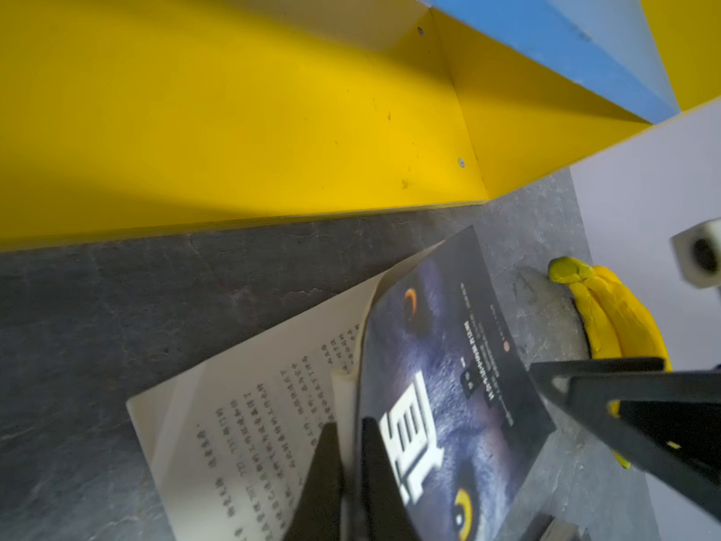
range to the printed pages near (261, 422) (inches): 6
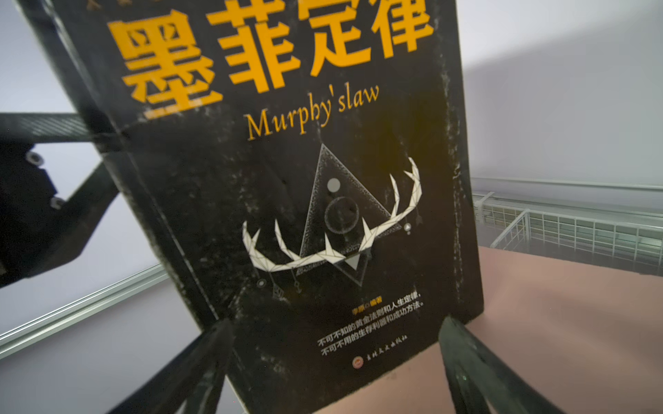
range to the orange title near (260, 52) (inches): 4
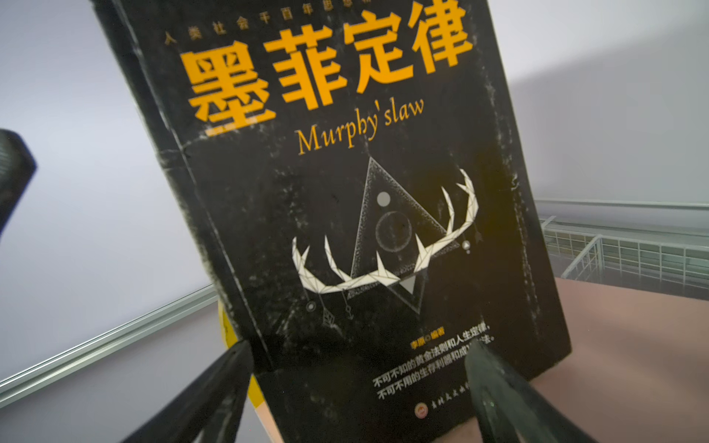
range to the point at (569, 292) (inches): 7
